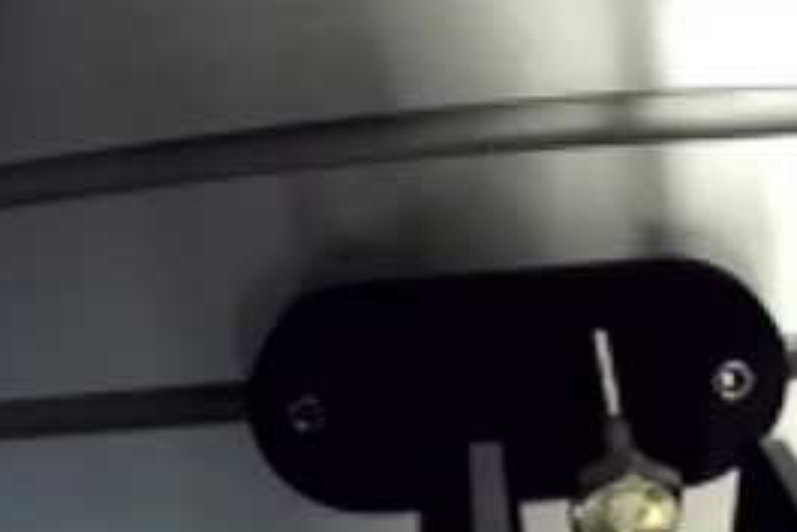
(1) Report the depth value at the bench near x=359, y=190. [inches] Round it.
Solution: 8 inches
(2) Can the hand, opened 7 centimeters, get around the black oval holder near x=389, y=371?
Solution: yep
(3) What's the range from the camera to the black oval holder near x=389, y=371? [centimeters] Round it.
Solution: 22 centimeters
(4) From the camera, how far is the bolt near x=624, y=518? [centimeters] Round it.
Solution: 18 centimeters
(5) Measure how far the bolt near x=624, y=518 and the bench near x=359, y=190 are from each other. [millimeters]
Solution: 80 millimeters
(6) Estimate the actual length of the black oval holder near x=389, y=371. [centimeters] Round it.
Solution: 10 centimeters
